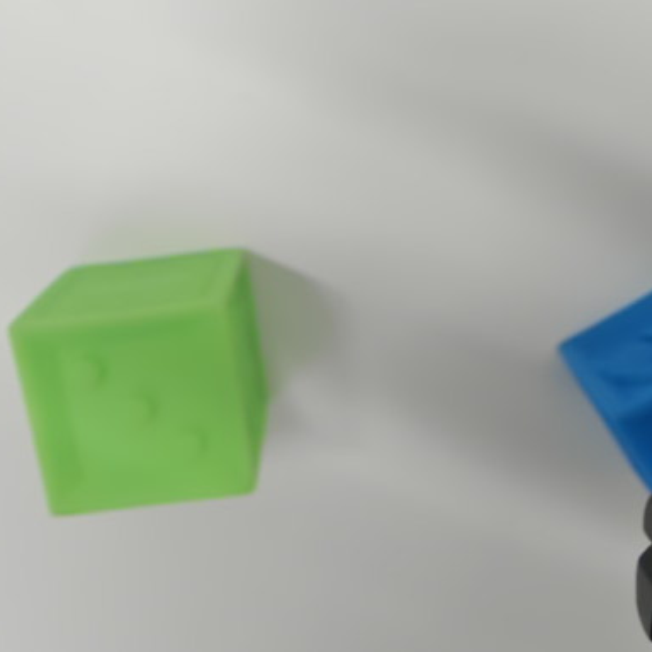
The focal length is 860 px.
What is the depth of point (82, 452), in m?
0.215
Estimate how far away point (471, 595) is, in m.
0.290
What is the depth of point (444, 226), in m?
0.256
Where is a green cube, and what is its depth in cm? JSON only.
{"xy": [138, 354], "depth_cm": 20.8}
